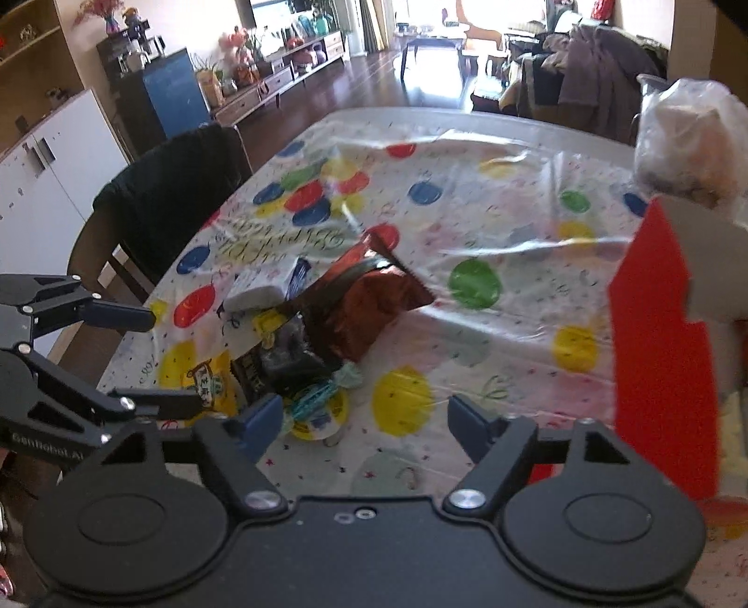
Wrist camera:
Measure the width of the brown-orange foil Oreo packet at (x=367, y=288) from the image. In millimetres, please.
About 82 mm.
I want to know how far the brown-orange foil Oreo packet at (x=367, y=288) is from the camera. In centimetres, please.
About 23.5 cm.
